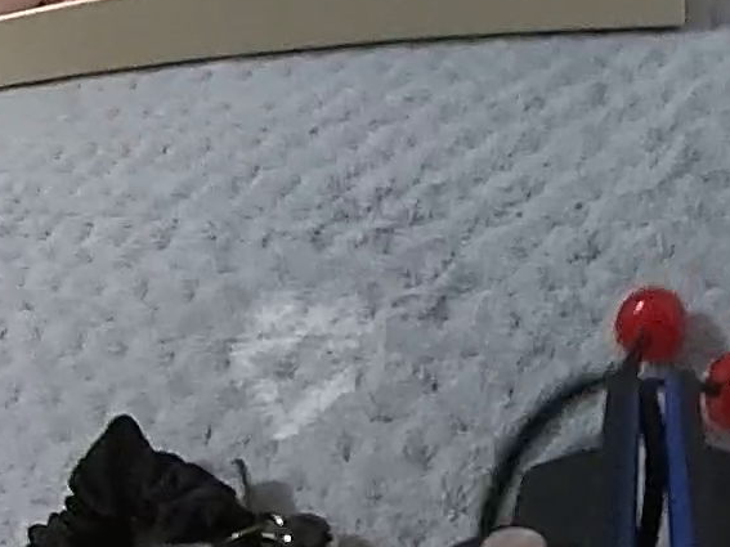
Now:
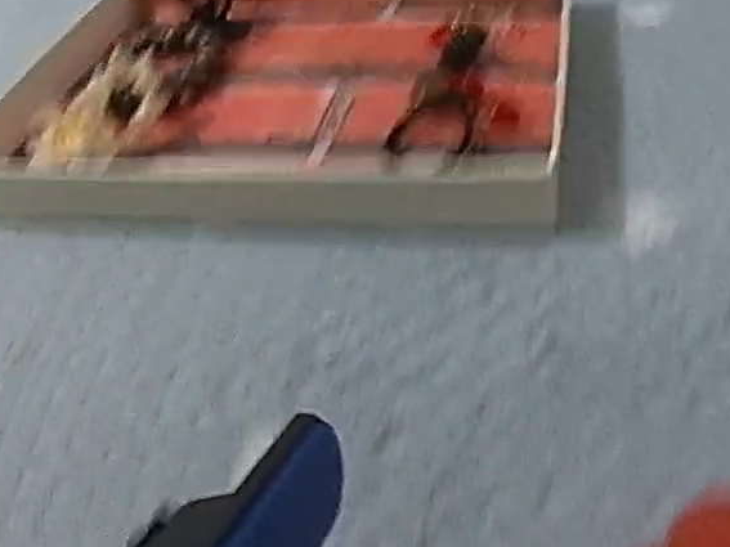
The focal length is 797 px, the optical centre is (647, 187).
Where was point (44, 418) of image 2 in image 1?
[18, 300]
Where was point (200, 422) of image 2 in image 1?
[200, 287]
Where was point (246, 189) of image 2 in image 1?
out of view
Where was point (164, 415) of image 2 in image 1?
[157, 281]
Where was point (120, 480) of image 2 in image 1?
[94, 372]
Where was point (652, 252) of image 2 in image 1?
out of view
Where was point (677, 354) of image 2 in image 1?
out of view
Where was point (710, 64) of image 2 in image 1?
out of view
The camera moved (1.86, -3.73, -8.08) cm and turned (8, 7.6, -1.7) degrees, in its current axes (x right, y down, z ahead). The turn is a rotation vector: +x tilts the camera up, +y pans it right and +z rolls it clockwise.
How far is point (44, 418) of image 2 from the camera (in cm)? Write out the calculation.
In image 1: (18, 300)
Lens distortion: too large to triangulate
Estimated depth ≈ 22.9 cm
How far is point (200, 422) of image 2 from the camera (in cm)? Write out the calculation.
In image 1: (200, 287)
Lens distortion: too large to triangulate
Estimated depth ≈ 24.1 cm
